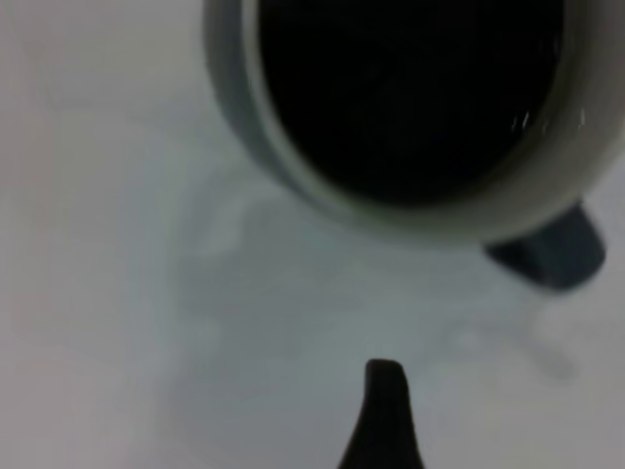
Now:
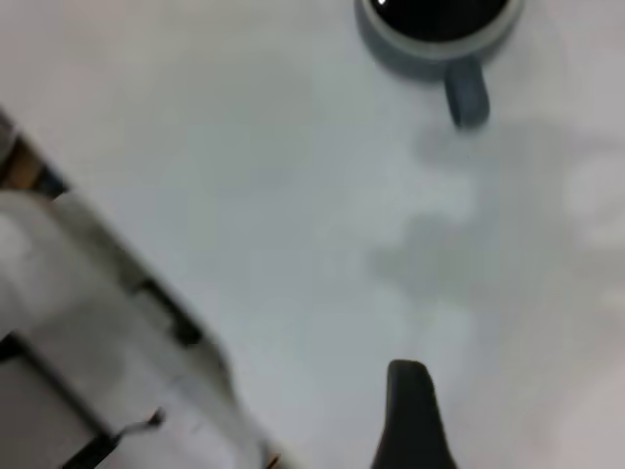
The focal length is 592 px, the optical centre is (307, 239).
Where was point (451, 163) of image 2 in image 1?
out of view
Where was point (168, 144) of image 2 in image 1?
out of view
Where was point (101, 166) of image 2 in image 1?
out of view
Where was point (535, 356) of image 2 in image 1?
[153, 244]
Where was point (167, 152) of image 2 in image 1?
out of view
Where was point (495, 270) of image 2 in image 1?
[80, 74]
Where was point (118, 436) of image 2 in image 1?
out of view
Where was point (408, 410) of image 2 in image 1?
on the gripper
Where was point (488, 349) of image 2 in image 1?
[67, 228]
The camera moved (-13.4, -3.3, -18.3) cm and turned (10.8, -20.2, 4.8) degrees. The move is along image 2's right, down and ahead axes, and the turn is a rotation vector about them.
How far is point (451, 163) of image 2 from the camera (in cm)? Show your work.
In image 1: out of view, so can't triangulate
Estimated depth ≈ 40.8 cm
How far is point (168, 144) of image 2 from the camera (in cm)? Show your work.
In image 1: out of view, so can't triangulate
Estimated depth ≈ 44.0 cm
